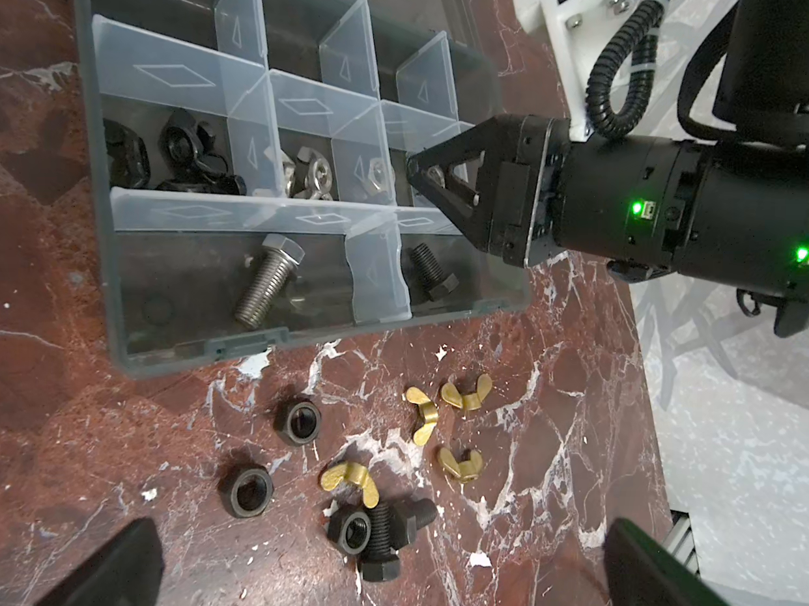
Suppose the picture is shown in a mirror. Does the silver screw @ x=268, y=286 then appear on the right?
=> Yes
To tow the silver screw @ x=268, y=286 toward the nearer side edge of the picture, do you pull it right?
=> No
